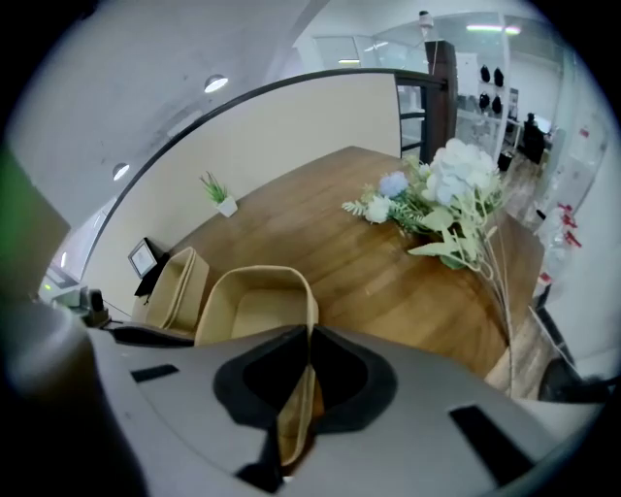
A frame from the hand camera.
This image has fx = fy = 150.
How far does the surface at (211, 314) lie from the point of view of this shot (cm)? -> The surface at (211, 314) sits about 13.3 cm away.
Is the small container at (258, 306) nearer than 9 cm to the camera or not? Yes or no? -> No
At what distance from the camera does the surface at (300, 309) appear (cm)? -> It's roughly 13.9 cm from the lens.
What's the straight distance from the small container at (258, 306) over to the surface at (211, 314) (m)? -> Roughly 0.054 m.
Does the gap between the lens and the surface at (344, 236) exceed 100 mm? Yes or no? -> Yes
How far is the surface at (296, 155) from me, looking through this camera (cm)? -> Its depth is about 41.6 cm.
